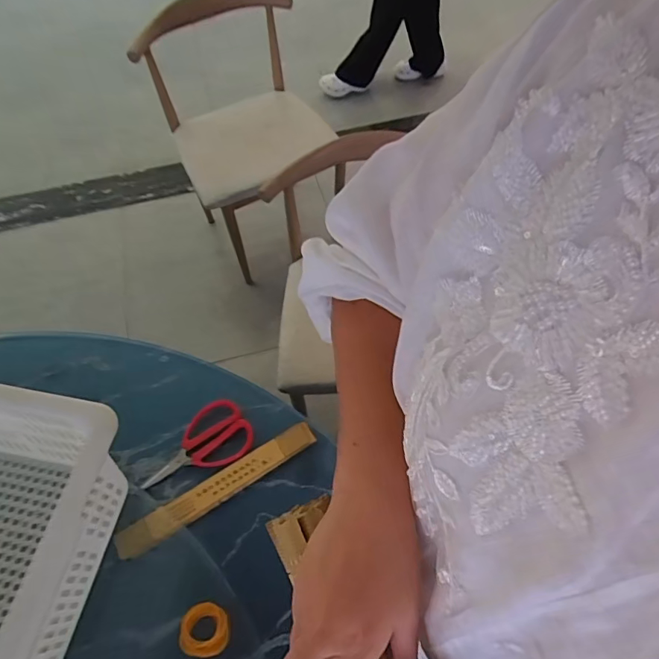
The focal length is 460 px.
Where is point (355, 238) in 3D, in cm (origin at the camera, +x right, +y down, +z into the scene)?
(2.0, -6.7, 34.3)

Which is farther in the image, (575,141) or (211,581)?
(211,581)

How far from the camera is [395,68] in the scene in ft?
8.265

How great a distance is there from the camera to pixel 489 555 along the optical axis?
0.221 meters

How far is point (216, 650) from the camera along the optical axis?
1.593 ft

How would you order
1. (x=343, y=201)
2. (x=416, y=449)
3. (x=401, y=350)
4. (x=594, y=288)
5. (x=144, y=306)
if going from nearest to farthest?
(x=594, y=288) < (x=416, y=449) < (x=401, y=350) < (x=343, y=201) < (x=144, y=306)

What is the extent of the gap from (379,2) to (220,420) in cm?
224.0

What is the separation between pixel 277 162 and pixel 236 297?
517 millimetres

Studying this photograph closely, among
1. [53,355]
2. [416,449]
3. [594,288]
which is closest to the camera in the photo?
[594,288]

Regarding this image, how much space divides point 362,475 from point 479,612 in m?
0.094

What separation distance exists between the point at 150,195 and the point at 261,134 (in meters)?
0.778

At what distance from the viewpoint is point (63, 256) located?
197.8cm

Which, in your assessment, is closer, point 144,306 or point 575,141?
point 575,141

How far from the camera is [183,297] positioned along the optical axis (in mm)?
1723

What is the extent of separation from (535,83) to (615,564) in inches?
7.84

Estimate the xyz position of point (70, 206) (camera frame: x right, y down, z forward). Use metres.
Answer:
(-1.099, -0.524, 1.971)

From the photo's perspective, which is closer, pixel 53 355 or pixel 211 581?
pixel 211 581

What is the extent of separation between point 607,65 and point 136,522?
640mm

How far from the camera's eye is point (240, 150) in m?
1.479

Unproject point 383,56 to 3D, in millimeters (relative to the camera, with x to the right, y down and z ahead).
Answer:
(275, -1393, 2367)

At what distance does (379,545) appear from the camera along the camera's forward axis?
0.273 m

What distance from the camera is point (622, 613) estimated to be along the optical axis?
0.594ft

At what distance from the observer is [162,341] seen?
1655 millimetres
